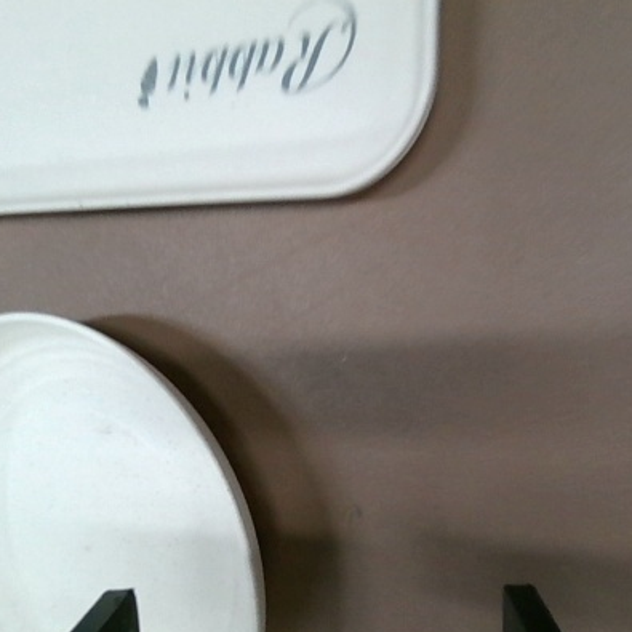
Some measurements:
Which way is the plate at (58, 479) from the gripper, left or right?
left
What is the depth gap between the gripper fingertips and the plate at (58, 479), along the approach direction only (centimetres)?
10.4
